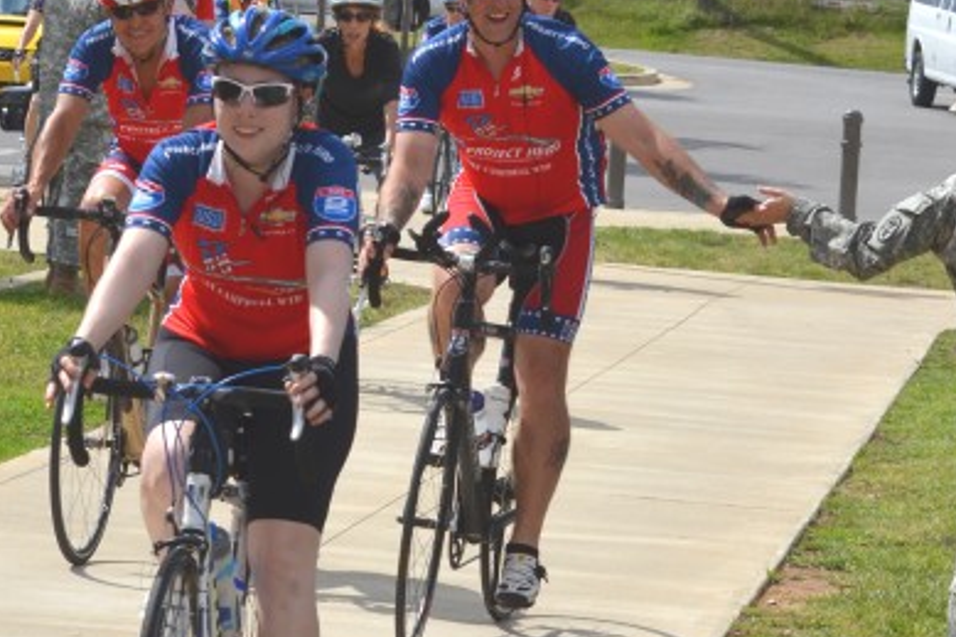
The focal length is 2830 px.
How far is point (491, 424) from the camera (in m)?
9.188
